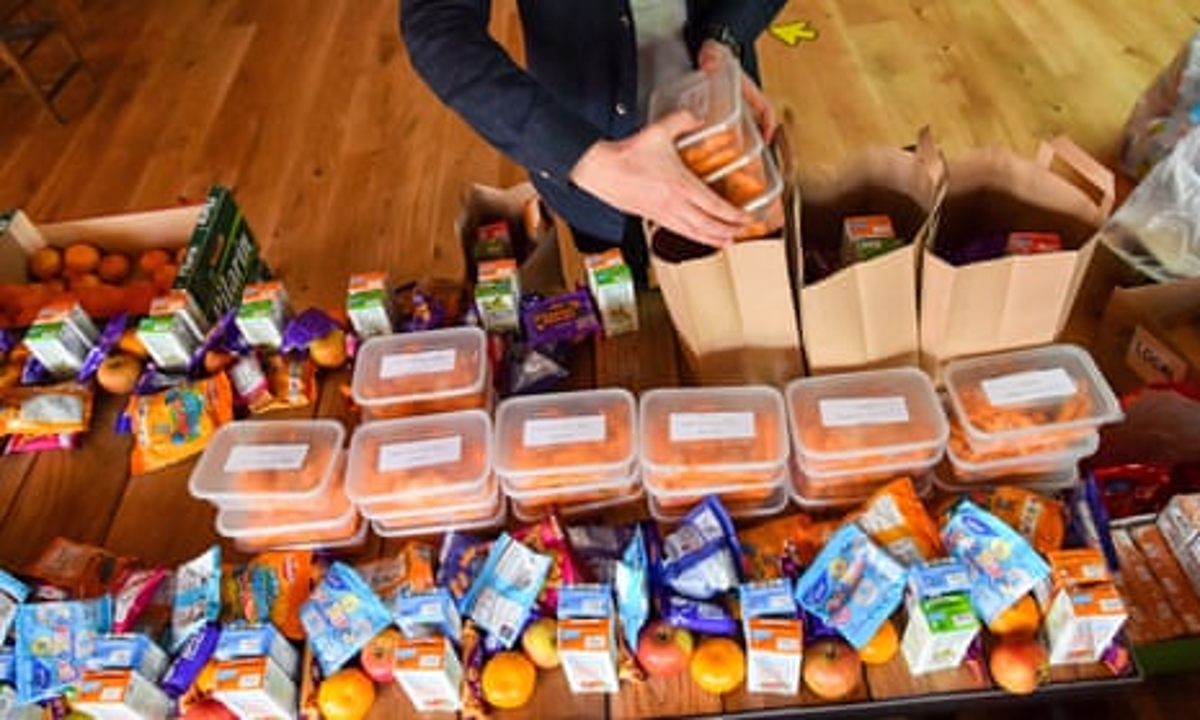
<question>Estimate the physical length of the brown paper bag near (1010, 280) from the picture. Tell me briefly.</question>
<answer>It's 0.30 meters long.</answer>
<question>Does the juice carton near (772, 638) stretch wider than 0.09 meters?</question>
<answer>Nope</answer>
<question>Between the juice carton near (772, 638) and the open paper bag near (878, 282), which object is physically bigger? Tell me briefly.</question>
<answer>I think the open paper bag.</answer>
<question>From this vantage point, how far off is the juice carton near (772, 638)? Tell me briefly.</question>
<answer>The juice carton near (772, 638) sits about 1.26 meters away.</answer>
